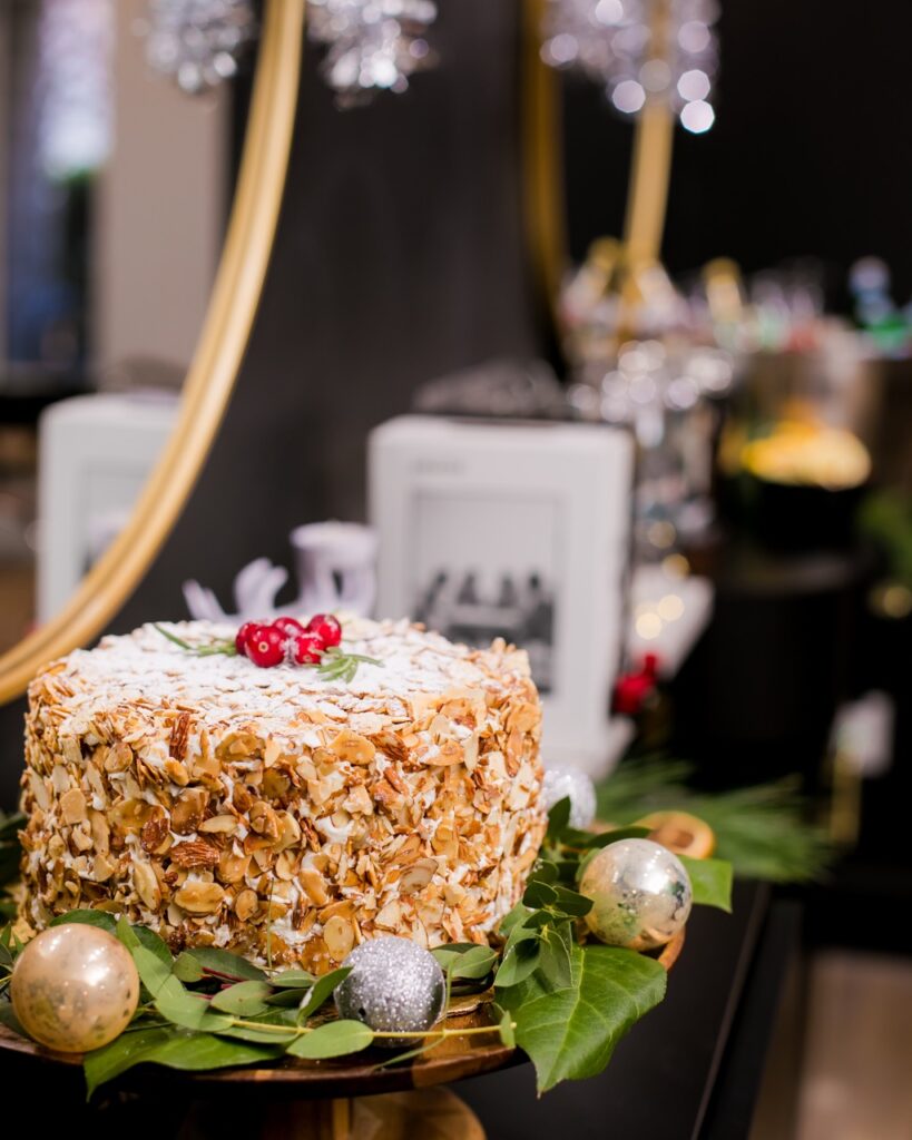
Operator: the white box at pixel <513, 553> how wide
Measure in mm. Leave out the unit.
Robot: 181
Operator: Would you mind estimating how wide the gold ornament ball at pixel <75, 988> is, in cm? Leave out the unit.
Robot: 4.6
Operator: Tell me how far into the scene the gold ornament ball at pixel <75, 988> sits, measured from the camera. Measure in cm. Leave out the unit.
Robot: 81.7
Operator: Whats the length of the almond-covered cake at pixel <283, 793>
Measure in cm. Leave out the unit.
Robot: 20.2
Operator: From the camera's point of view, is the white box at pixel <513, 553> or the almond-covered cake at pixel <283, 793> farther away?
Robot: white box
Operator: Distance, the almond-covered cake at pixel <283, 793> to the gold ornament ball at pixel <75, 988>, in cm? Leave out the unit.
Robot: 11.1
